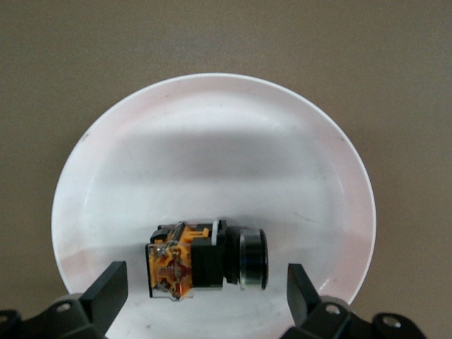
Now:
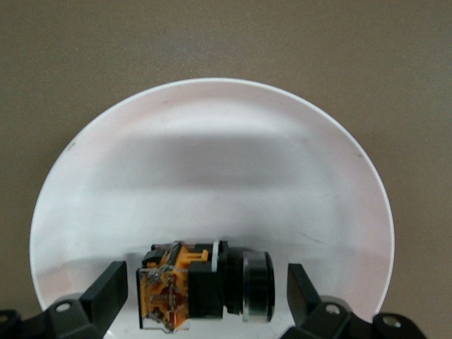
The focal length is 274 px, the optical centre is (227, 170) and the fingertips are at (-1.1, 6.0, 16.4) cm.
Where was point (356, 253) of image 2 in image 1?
[343, 232]
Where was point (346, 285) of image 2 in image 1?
[334, 261]
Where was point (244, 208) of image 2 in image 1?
[241, 192]
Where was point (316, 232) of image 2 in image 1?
[308, 211]
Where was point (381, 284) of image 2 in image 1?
[364, 262]
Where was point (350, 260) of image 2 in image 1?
[338, 238]
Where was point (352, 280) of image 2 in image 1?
[339, 257]
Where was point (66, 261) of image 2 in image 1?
[83, 241]
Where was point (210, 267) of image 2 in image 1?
[210, 242]
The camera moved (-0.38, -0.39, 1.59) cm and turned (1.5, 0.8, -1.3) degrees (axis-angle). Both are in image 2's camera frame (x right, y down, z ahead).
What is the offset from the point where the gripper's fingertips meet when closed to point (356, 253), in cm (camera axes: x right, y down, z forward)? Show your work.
In image 1: (343, 232)
Lens distortion: small
Without the rotation = (343, 232) rotated by (-1.5, -0.8, 1.3) degrees = (338, 242)
Shift in x = 338 − 356 = -18 px
Pixels from centre = 338 − 227 = 111 px
Depth = (focal length × move right − pixels from centre × move ahead) ÷ shift = (274 × (-0.38) − 111 × 1.59) ÷ (-18) = (-104.12 − 176.49) ÷ (-18) = -280.61 ÷ (-18) = 15.6 cm
Right of the camera = (x − centre x) × depth ÷ focal length = (356 − 227) × 15.6 ÷ 274 = 7.3 cm
Down from the camera = (y − centre y) × depth ÷ focal length = (253 − 170) × 15.6 ÷ 274 = 4.7 cm
From the fingertips = (right, down, depth) − fingertips = (7.3, 4.7, 15.6) − (-1.1, 6.0, 16.4) = (8.4, -1.3, -0.8) cm
If I closed now, would that point be between the fingertips? no
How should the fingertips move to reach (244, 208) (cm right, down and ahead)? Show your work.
In image 1: (241, 192)
Lens distortion: small
Without the rotation = (241, 192) rotated by (-1.5, -0.8, 1.3) degrees = (237, 199)
Shift in y = 199 − 208 = -9 px, too small to triangulate
Estimated depth ≈ 15.3 cm
Right of the camera = (x − centre x) × depth ÷ focal length = (244 − 227) × 15.3 ÷ 274 = 0.9 cm
Down from the camera = (y − centre y) × depth ÷ focal length = (208 − 170) × 15.3 ÷ 274 = 2.1 cm
From the fingertips = (right, down, depth) − fingertips = (0.9, 2.1, 15.3) − (-1.1, 6.0, 16.4) = (2.0, -3.9, -1.1) cm
If I closed now, would that point be between the fingertips? no
